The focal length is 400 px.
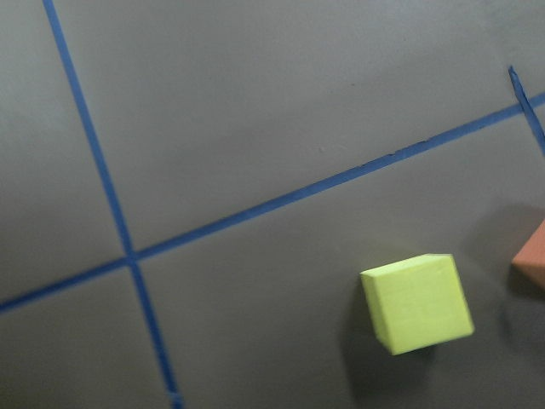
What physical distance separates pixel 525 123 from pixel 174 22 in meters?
0.358

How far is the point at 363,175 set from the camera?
0.376m

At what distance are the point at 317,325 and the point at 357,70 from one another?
0.811 ft

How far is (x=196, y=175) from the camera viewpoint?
0.384 meters

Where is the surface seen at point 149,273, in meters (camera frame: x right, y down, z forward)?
(-0.117, 0.064, 0.376)

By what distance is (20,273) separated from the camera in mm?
382

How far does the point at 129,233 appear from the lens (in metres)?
0.381

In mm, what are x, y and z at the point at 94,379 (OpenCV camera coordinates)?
(-166, 161, 367)

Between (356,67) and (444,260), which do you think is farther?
(356,67)

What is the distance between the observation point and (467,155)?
1.222 ft

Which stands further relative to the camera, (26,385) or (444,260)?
(26,385)

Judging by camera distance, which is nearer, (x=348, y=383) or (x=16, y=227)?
(x=348, y=383)

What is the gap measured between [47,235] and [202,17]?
26.6cm

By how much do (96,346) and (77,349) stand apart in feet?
0.060

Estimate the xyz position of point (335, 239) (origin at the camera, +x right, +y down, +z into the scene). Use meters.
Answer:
(0.059, 0.030, 0.370)

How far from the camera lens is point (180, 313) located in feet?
1.215

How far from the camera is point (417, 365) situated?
35.4cm

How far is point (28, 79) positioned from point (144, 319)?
27.1cm

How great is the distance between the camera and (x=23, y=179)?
0.393 m

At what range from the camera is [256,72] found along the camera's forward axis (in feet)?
1.287

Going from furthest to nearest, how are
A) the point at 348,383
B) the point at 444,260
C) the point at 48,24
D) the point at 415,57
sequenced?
the point at 48,24 > the point at 415,57 > the point at 348,383 > the point at 444,260

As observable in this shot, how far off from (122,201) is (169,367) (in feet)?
0.535

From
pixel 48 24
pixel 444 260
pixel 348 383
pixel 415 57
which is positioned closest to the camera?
pixel 444 260
